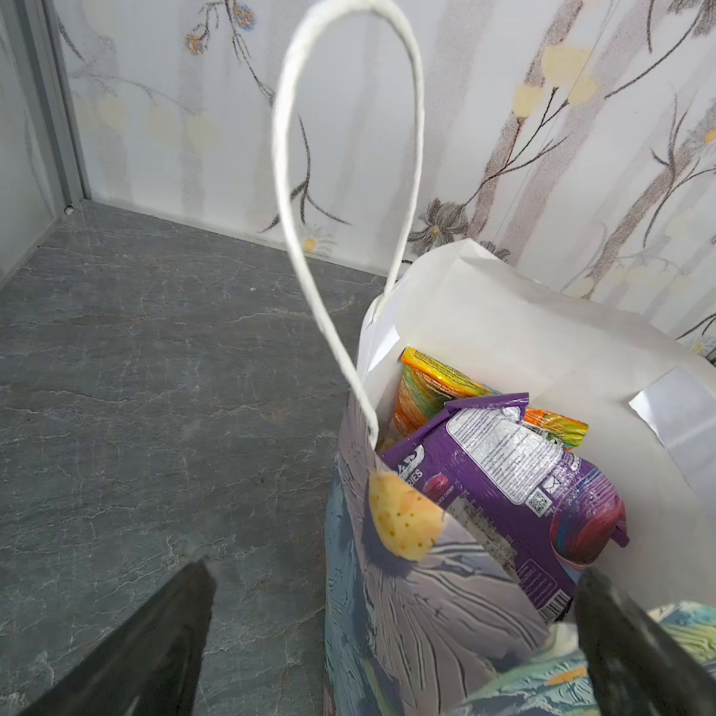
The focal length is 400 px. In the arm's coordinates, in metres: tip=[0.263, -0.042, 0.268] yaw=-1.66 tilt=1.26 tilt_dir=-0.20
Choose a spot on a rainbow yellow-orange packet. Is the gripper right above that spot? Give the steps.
Rainbow yellow-orange packet: at (434, 384)
Going straight down, the gripper lands at: (260, 709)
Error right in the image ≈ 0.066 m
Error up in the image ≈ 0.150 m
Image right, in the arm's axes = (cos(yaw), sin(yaw)) = (cos(-1.66), sin(-1.66)) = (-0.089, -0.996)
Image up, in the arm's axes = (-sin(yaw), cos(yaw)) = (0.996, -0.089)
Move = error right × image right + error up × image up = 0.066 × (-0.089, -0.996) + 0.150 × (0.996, -0.089) = (0.144, -0.079) m
New position = tip + move = (0.263, -0.042) + (0.144, -0.079) = (0.407, -0.121) m
Distance to move = √(0.144² + (-0.079)²) = 0.164 m
Lined up (within 0.02 m)? 0.164 ≥ 0.02, so no
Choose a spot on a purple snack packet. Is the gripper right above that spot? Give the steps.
Purple snack packet: at (508, 484)
Going straight down, the gripper lands at: (260, 709)
Error right in the image ≈ 0.107 m
Error up in the image ≈ 0.086 m
Image right, in the arm's axes = (cos(yaw), sin(yaw)) = (cos(-1.66), sin(-1.66)) = (-0.089, -0.996)
Image up, in the arm's axes = (-sin(yaw), cos(yaw)) = (0.996, -0.089)
Move = error right × image right + error up × image up = 0.107 × (-0.089, -0.996) + 0.086 × (0.996, -0.089) = (0.076, -0.114) m
New position = tip + move = (0.263, -0.042) + (0.076, -0.114) = (0.339, -0.156) m
Distance to move = √(0.076² + (-0.114)²) = 0.137 m
Lined up (within 0.02 m)? 0.137 ≥ 0.02, so no
